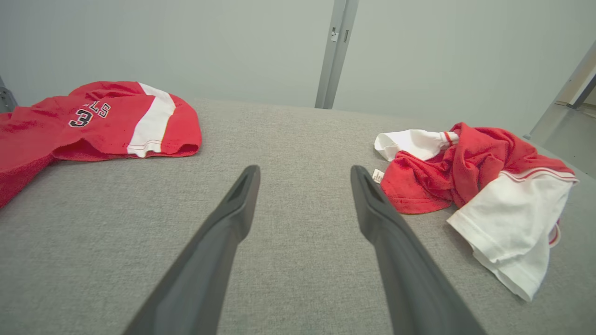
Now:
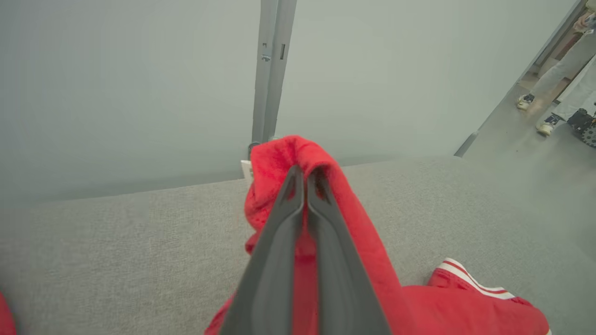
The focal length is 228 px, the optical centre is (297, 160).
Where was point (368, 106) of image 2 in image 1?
[414, 90]
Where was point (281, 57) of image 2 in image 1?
[344, 41]
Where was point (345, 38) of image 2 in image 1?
[395, 28]
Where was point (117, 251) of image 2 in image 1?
[241, 108]
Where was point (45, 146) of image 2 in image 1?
[177, 91]
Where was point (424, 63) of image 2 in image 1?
[466, 53]
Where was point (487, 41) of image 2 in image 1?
[528, 37]
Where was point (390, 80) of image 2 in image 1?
[435, 67]
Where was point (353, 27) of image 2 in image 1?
[401, 19]
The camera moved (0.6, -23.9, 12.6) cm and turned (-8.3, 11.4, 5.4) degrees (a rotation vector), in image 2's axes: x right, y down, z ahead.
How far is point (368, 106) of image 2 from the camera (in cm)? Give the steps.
Match in image 1: (414, 90)
Lens distortion: small
Without the rotation = (414, 90) rotated by (8.3, -11.4, -5.4) degrees = (358, 50)
Parallax in y = 50 - 106 = -56 px
Pixels from centre = 50 - 160 = -110 px
Depth = (focal length * move down - pixels from centre * move ahead) / parallax = (228 * (-23.9) - (-110) * 12.6) / (-56) = (-5449.2 - (-1386)) / (-56) = -4063.2 / (-56) = 72.6 cm
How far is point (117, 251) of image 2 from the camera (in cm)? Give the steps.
Match in image 1: (241, 108)
Lens distortion: too large to triangulate
Depth ~ 24.5 cm
